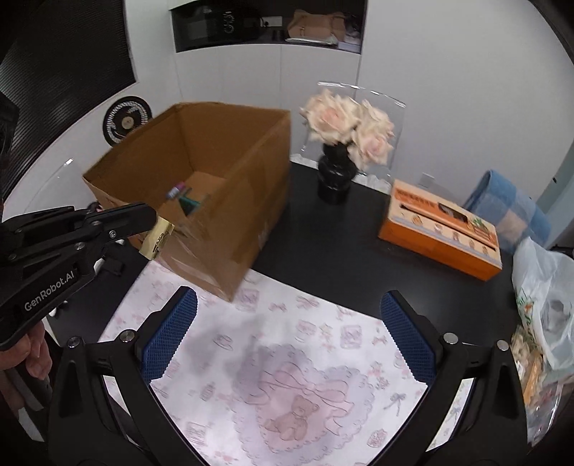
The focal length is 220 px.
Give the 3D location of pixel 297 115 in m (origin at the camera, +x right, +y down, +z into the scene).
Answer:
(0.057, -0.665, 1.210)

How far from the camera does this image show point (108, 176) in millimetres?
312

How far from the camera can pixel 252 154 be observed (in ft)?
0.86

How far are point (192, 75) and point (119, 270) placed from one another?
4.743ft

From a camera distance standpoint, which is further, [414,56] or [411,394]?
[414,56]

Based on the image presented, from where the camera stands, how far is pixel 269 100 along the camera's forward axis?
1.19m

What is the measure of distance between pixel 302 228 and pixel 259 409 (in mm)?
360

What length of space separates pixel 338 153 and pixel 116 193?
1.499 feet

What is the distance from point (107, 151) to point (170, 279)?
0.28 metres

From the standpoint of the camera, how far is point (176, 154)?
47.4 centimetres

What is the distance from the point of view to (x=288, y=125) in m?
0.34

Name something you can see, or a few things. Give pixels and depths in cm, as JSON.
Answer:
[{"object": "box", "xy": [230, 201], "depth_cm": 25.1}, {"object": "patterned mat", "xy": [287, 358], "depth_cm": 31.0}]

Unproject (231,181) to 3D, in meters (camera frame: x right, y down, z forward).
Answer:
(-0.063, -0.050, 0.239)

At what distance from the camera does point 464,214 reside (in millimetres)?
413

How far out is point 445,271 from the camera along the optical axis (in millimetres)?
401

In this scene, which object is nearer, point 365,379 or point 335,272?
point 365,379

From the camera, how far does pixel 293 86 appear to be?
42.01 inches

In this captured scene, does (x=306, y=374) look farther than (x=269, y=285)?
No
